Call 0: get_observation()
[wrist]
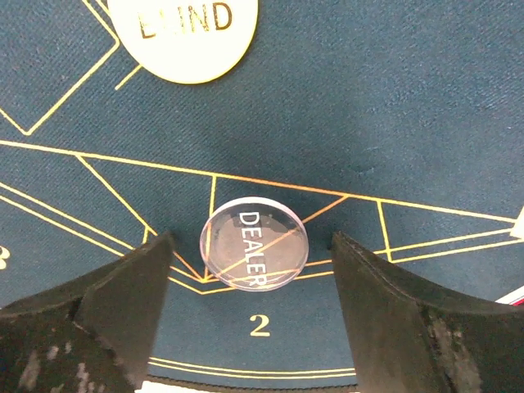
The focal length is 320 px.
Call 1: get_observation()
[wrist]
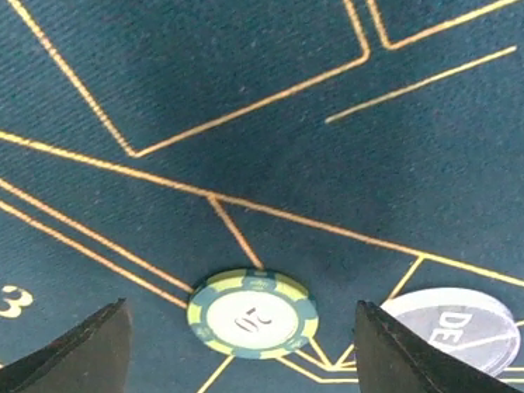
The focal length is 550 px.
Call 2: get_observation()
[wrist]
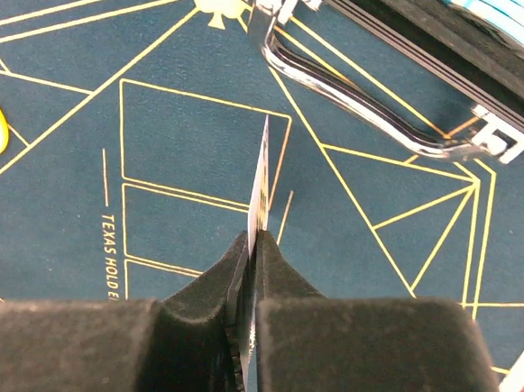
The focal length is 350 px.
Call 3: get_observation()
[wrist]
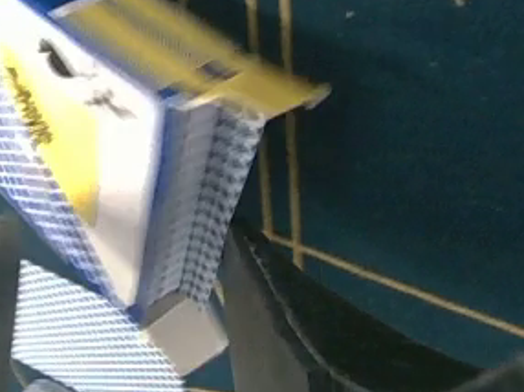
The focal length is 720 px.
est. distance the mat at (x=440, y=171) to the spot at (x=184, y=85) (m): 0.05
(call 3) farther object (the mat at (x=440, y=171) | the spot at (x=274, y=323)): mat at (x=440, y=171)
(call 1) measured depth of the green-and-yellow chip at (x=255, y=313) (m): 0.17
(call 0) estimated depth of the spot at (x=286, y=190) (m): 0.14
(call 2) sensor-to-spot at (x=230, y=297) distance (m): 0.08
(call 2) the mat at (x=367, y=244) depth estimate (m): 0.21
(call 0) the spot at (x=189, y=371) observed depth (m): 0.20
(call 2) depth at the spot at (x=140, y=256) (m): 0.24
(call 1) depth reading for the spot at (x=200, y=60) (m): 0.12
